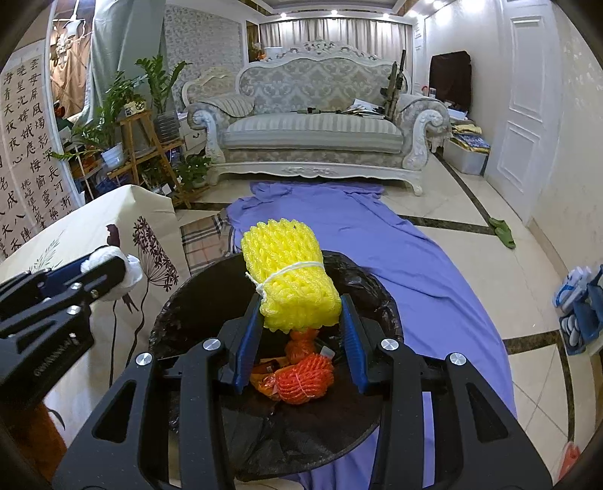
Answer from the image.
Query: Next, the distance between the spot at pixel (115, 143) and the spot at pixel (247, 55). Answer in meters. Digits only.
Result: 4.12
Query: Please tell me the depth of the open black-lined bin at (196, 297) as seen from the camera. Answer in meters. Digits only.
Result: 0.27
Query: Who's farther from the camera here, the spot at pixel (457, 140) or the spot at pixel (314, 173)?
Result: spot at pixel (457, 140)
